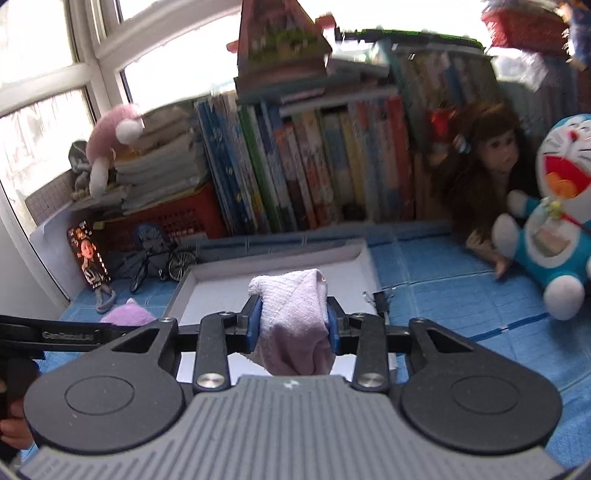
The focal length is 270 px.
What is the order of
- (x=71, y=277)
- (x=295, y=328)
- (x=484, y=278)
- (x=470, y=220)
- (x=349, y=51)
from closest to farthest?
(x=295, y=328), (x=484, y=278), (x=470, y=220), (x=349, y=51), (x=71, y=277)

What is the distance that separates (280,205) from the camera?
525mm

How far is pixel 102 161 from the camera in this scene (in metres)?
0.454

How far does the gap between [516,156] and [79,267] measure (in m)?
0.895

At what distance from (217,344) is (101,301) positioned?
22.11 inches

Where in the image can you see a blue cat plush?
(554, 222)

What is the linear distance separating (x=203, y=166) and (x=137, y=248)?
283mm

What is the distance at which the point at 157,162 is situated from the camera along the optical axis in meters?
0.446

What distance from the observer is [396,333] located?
83 mm

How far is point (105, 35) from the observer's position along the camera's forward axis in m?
0.502

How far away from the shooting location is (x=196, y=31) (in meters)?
0.523

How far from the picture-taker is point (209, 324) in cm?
8.6

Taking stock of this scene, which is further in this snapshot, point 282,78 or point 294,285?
point 282,78

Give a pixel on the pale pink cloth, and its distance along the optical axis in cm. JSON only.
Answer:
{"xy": [292, 318], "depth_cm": 11.8}

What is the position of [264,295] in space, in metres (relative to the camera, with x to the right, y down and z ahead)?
(-0.013, 0.029, 0.131)

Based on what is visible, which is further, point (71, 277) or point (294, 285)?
point (71, 277)

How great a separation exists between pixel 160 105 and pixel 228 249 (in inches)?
12.21

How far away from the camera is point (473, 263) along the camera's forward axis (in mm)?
343

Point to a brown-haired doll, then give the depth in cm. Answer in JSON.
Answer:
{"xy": [480, 166], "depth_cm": 32.2}

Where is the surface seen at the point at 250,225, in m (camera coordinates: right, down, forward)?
(-0.079, -0.018, 0.524)
